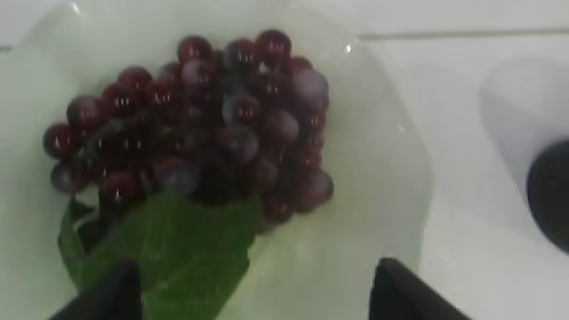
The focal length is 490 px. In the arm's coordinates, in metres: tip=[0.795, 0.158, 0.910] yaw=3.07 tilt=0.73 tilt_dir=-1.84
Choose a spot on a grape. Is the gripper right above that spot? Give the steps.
Grape: at (62, 139)
Where the gripper would land: (217, 312)
Offset right in the picture ≈ -0.075 m
Offset up in the picture ≈ 0.082 m
Picture right, in the arm's axes = (cos(yaw), sin(yaw)) = (cos(3.07), sin(3.07)) = (-0.997, 0.072)
Picture up, in the arm's axes = (-sin(yaw), cos(yaw)) = (-0.072, -0.997)
Move = offset right × picture right + offset up × picture up = -0.075 × (-0.997, 0.072) + 0.082 × (-0.072, -0.997) = (0.069, -0.087) m
New position = tip + move = (0.795, 0.158) + (0.069, -0.087) = (0.864, 0.071) m
Distance to move = √(0.069² + (-0.087)²) = 0.111 m
Lined up (within 0.02 m)? 0.111 ≥ 0.02, so no
